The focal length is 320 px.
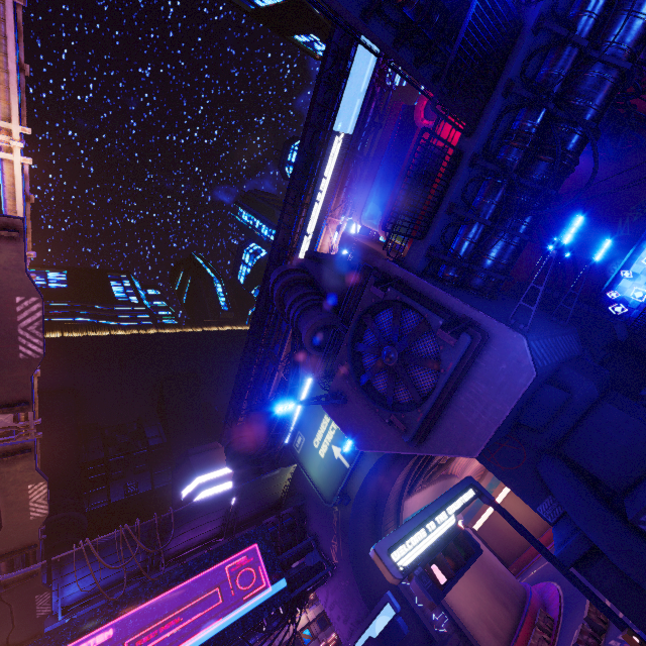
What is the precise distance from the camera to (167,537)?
17359 millimetres

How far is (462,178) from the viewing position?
1038 cm

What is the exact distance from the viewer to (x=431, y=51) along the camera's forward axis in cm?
1396

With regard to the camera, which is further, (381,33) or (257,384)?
(257,384)

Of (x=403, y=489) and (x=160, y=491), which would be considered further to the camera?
(x=160, y=491)

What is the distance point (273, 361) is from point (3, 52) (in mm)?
45061

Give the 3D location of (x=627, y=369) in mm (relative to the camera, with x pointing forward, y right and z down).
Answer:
(20250, 19079, 2943)

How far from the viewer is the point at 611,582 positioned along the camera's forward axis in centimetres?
1097

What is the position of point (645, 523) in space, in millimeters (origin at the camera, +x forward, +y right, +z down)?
(8938, 8924, 5544)

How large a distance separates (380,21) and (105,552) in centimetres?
2585

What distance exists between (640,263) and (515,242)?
1722 centimetres

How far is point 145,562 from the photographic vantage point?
56.4ft

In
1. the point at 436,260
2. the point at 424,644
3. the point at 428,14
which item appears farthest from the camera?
the point at 424,644

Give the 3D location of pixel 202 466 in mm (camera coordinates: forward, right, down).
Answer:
(51188, -19115, 22794)

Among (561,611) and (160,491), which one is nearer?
(561,611)

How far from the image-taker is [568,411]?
400 inches

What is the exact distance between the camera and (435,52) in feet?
46.0

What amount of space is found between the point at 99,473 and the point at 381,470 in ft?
232

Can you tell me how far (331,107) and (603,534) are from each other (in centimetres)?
4666

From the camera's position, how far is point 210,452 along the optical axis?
5391 centimetres

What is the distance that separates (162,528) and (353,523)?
1159cm

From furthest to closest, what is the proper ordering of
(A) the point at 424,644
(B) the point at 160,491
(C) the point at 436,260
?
(B) the point at 160,491
(A) the point at 424,644
(C) the point at 436,260

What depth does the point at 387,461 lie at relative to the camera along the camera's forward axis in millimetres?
20562
